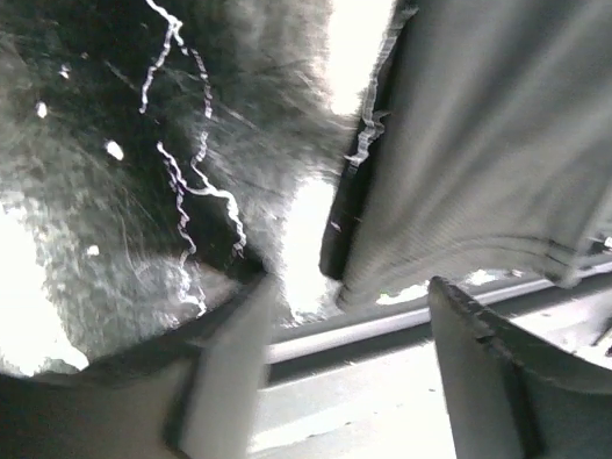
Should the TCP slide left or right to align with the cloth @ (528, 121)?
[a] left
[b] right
b
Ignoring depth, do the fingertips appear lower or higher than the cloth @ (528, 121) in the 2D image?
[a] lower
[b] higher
a
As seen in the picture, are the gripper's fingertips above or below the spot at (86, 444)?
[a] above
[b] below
a
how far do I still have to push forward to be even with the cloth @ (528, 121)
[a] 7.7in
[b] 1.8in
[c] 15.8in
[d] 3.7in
b
